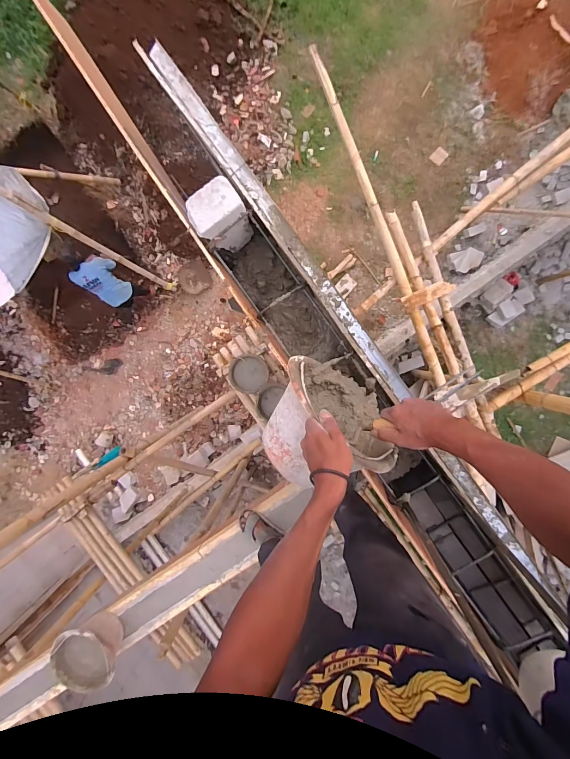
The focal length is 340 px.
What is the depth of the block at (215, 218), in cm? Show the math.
Edges: (199, 189), (242, 248)
Actual size ≈ 16.5 cm
Apparent size = √((242 - 199)² + (248 - 189)²) = 73 px
Distance = focal length · actual size / apparent size = 340 · 16.5 / 73 = 76.8 cm
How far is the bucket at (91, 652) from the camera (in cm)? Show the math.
Edges: (94, 615), (93, 691)
Actual size ≈ 30.5 cm
Apparent size = √((94 - 93)² + (691 - 615)²) = 76 px
Distance = focal length · actual size / apparent size = 340 · 30.5 / 76 = 136.4 cm
